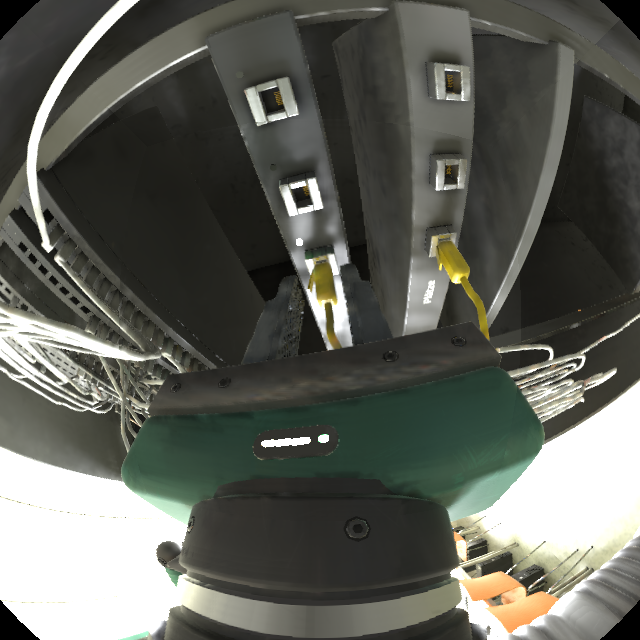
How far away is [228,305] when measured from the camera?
1.324 feet

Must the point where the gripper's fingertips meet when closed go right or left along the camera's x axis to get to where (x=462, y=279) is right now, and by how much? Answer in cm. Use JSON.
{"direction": "right", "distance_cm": 9.5}

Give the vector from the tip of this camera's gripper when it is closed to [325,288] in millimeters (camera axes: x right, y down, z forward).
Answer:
(3, 5, -19)

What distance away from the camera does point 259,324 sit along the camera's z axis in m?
0.126

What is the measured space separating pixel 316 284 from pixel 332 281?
0.011 m

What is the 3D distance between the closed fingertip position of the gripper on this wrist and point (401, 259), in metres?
0.096

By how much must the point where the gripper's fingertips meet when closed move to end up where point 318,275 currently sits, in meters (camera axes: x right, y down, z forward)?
(-0.002, -0.005, -0.011)

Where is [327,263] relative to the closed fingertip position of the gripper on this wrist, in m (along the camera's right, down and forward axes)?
(0.004, -0.015, -0.005)

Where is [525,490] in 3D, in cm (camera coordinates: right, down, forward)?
(185.4, 153.8, 140.8)

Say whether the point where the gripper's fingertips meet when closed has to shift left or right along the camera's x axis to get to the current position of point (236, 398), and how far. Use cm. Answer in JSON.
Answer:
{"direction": "left", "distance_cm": 2.4}

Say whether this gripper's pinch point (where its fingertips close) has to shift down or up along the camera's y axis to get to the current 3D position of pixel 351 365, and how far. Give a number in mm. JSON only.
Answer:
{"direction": "down", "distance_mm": 38}

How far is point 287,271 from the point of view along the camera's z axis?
0.806 meters

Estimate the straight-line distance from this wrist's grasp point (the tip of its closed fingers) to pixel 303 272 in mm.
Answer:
28

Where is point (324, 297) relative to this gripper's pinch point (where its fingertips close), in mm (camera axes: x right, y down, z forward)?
(2, 11, -21)

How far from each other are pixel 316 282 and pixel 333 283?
0.012 m

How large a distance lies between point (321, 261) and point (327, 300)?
35mm

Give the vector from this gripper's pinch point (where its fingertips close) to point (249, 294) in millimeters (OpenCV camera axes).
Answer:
(-144, -27, 322)

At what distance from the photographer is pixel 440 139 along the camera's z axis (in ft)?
0.383

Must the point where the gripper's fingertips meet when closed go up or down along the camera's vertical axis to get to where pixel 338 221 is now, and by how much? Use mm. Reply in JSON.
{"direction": "up", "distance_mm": 42}

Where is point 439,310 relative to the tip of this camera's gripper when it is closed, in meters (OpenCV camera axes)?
(0.133, 0.015, 0.082)
